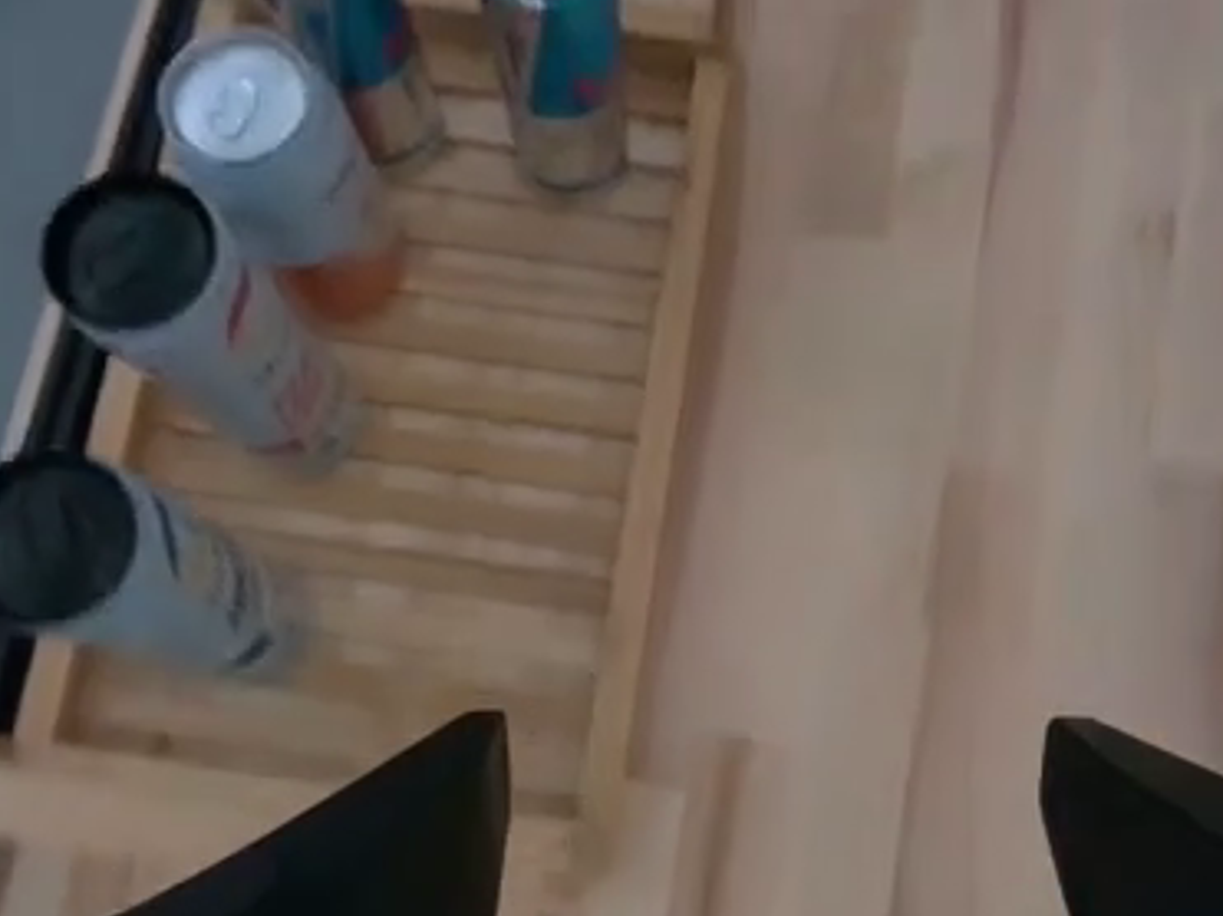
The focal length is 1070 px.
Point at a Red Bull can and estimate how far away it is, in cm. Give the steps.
Location: (571, 156)
Edge pixels: (506, 90), (622, 84)
Span in the image = √((622 - 506)² + (90 - 84)²) = 116 px
Real span ≈ 4.7 cm
Depth = focal length · real span / span in the image = 1070 · 4.7 / 116 = 43.4 cm
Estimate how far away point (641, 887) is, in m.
0.45
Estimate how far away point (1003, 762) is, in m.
0.47
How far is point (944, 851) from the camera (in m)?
0.46
